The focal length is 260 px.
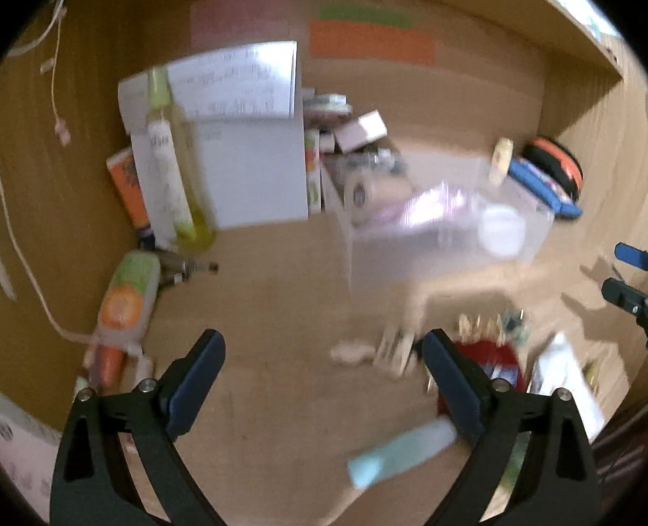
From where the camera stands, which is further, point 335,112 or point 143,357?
point 335,112

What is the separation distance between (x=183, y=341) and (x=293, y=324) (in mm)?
100

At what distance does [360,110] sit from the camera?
357mm

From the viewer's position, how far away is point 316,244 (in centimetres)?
29.0

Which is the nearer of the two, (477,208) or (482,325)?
(482,325)

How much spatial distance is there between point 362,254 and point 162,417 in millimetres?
174

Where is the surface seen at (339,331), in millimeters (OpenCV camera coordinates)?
(13, 56, 205)

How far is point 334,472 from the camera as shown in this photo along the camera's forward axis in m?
0.121

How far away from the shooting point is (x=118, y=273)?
20.4cm

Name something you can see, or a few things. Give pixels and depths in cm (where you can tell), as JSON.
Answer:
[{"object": "yellow-green bottle", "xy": [171, 166], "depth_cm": 21.2}, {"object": "red pouch", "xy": [491, 362], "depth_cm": 15.1}, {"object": "orange-green tube", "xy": [125, 300], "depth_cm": 18.8}, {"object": "clear plastic bin", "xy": [529, 237]}, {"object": "light blue tube", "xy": [400, 454], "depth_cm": 11.7}, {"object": "tan tape roll", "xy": [362, 191], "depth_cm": 28.2}]

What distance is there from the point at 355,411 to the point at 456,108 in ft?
1.611

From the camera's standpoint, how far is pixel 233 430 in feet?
0.464

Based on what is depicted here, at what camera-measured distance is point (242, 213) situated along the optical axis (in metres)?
0.312

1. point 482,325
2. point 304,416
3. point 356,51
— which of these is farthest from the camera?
point 356,51

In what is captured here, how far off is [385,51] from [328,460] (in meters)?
0.494

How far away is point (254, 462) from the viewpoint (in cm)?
12.5

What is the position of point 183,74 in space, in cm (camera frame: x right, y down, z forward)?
(-13.6, -18.1, 16.9)

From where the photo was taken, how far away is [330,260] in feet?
0.883
